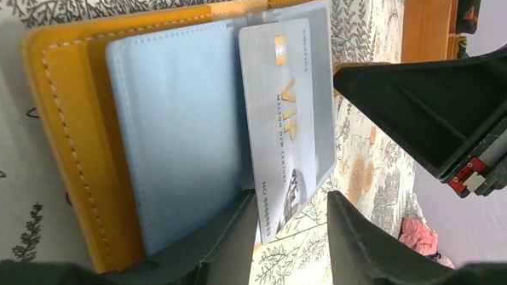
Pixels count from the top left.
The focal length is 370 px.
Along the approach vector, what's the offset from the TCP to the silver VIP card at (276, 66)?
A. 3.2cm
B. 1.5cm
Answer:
A
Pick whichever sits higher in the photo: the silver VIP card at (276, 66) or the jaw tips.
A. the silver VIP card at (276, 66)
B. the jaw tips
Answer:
A
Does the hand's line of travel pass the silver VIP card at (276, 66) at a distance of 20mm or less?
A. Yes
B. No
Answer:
B
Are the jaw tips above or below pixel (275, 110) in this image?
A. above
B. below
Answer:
B
